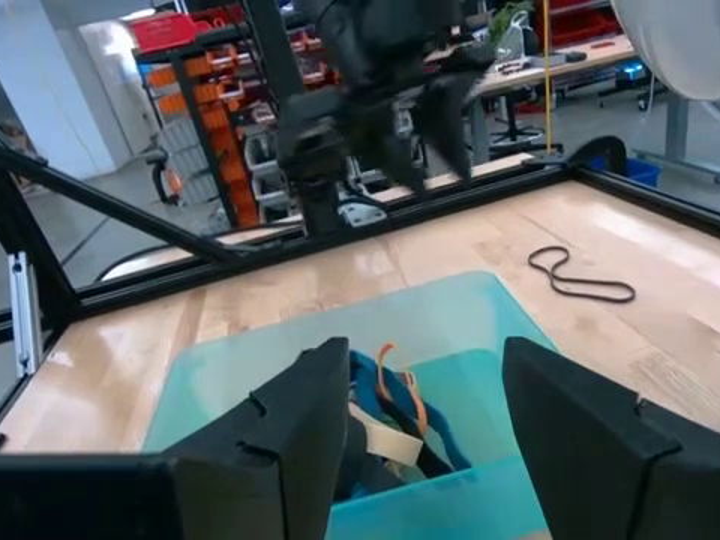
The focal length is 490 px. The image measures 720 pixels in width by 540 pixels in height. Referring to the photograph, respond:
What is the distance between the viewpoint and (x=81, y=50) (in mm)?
4838

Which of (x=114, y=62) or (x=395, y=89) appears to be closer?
(x=395, y=89)

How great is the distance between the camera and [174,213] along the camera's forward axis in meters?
3.552

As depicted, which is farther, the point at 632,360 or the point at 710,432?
the point at 632,360

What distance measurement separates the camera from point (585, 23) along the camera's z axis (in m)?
4.139

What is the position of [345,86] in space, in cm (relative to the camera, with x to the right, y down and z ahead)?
(-0.9, -12.8, 33.9)

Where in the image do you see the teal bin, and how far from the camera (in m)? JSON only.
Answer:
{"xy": [218, 383], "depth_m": 0.372}

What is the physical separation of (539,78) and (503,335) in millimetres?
2097

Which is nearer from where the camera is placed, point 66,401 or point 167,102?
point 66,401

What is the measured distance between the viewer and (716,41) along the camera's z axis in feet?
0.488

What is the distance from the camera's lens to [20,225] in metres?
0.583

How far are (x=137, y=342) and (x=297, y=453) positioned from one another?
543mm

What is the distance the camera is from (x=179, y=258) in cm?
72.1

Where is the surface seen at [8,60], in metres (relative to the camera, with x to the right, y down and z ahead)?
(-3.244, -1.933, 4.577)

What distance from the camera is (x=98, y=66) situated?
4981 mm

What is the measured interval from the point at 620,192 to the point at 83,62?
5.575 metres

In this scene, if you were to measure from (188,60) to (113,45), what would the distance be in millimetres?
3454

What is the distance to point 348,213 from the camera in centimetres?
68.8

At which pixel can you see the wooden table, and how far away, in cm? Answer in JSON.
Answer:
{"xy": [705, 323], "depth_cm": 36.1}
